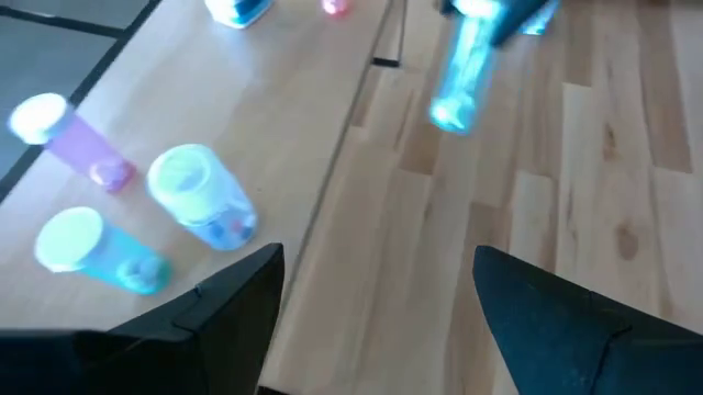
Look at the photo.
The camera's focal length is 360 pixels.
Please state the horizontal and vertical adjustment that aligns the gripper's axis with the pink bottle at 45,122. (in inches) -> Left 6.4 inches, up 1.3 inches
Find the left/right offset of the white cap at 69,236 relative to the tips of the gripper. (in inches) -> Left 5.0 inches
How far must the end effector move forward until its tips are level with the pink bottle at 45,122 in inches? -> 3.1 inches
Tell me whether the jaws would still fall short of the white cap at 69,236 once pushed 2.1 inches along their axis. Reply YES or NO. -> NO
